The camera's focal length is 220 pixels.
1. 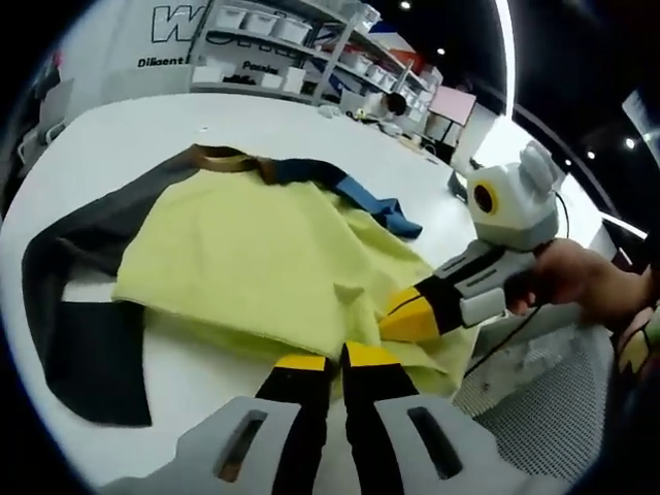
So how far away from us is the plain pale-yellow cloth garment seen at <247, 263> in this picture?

17.5 cm

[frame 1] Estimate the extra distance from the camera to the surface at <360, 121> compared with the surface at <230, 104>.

68.3 cm

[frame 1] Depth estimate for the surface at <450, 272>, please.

16.7 cm

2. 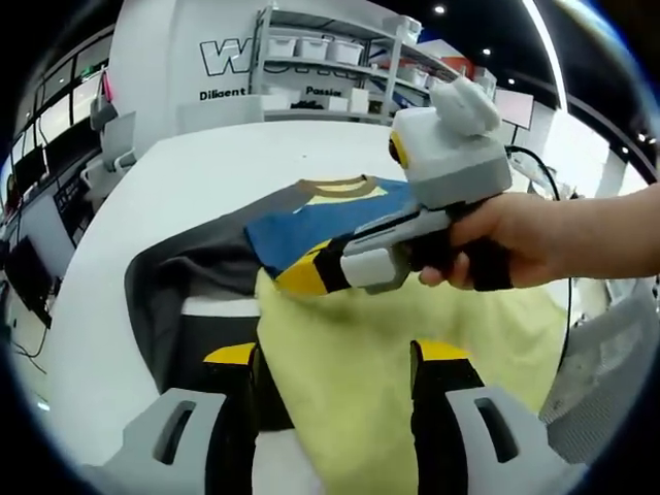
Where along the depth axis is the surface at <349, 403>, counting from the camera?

11.4 cm

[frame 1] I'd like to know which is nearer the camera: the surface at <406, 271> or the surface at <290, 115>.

the surface at <406, 271>

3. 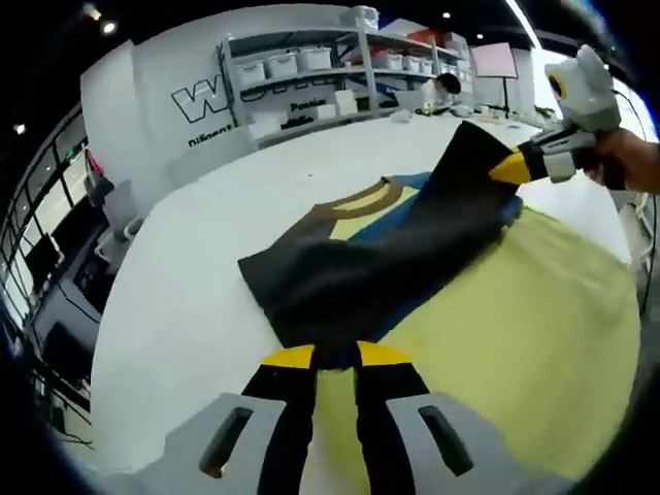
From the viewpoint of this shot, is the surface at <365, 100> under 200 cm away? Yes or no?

no

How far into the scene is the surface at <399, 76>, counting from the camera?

259.9 cm

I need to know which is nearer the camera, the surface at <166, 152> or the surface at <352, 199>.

the surface at <352, 199>

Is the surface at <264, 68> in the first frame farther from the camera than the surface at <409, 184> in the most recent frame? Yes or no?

yes

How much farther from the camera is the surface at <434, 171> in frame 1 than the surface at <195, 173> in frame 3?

18.8 cm

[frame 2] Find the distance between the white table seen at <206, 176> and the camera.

35.5 cm

